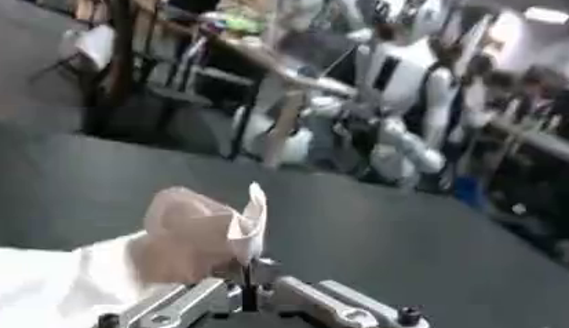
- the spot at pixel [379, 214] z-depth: 26.9 inches.
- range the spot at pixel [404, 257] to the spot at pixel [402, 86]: 71.2 inches.
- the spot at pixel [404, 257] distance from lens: 23.0 inches.
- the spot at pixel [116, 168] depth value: 20.4 inches.
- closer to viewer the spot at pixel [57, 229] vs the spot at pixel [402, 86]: The spot at pixel [57, 229].
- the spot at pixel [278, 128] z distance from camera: 80.7 inches.
